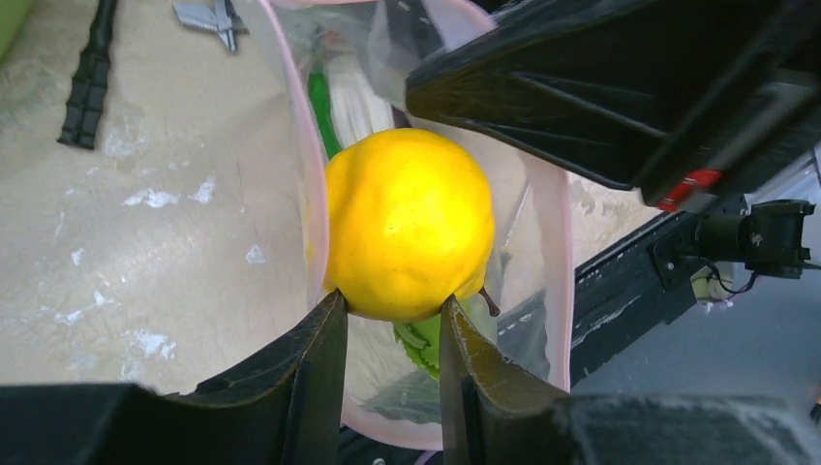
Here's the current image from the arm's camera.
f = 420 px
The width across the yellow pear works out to 5.3 cm.
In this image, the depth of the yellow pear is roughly 12.2 cm.
